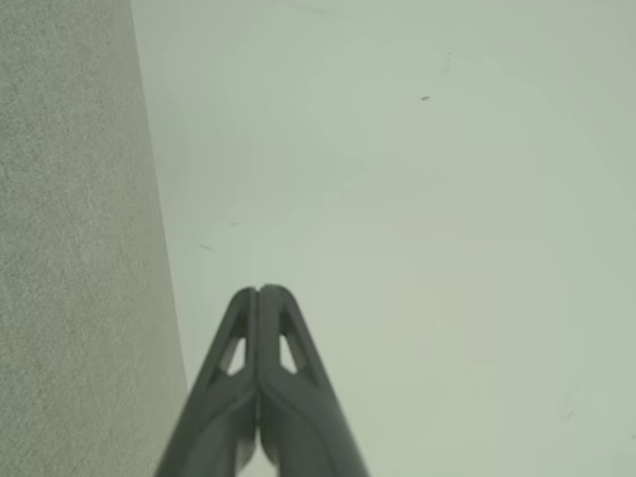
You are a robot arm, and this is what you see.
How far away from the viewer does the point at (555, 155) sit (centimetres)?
About 51.1cm.
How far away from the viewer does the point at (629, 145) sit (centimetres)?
About 50.8cm.
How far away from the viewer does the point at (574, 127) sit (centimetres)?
About 50.2cm.
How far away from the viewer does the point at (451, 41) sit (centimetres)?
About 48.0cm.
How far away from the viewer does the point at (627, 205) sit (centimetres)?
About 52.6cm.
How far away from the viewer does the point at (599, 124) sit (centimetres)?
About 50.2cm.
